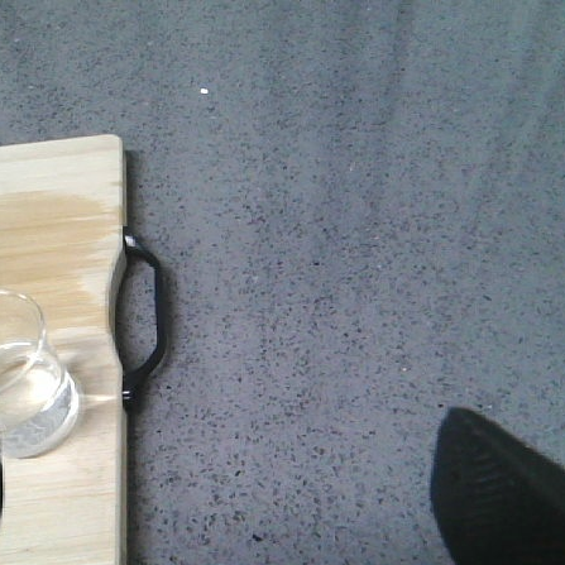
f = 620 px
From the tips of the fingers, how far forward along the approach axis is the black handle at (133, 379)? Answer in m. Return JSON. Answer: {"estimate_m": 0.161}
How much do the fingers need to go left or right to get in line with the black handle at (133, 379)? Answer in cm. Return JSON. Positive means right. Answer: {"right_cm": -4.1}
